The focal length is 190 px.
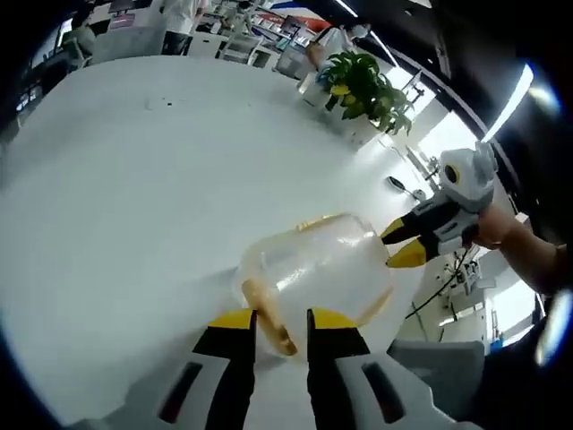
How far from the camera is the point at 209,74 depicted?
1.524ft

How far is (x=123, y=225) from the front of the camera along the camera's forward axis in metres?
0.15

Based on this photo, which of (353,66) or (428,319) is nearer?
(353,66)

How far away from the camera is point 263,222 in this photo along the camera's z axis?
0.822 ft

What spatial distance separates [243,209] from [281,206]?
2.39 inches

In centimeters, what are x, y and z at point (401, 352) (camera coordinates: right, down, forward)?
(19.5, 21.7, 21.4)

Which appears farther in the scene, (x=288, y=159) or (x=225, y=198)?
(x=288, y=159)

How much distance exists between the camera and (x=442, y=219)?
0.637 feet

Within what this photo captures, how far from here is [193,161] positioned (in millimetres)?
248

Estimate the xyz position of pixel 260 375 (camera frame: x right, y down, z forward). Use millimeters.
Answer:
(-24, 153, 142)

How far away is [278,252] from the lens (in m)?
0.14

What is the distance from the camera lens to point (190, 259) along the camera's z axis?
0.586ft

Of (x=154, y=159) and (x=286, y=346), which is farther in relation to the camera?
(x=154, y=159)

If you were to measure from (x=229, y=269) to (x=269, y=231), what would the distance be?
75mm

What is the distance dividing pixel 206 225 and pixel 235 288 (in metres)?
0.08

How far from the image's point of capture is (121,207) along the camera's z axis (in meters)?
0.16

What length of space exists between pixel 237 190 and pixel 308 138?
0.30 m
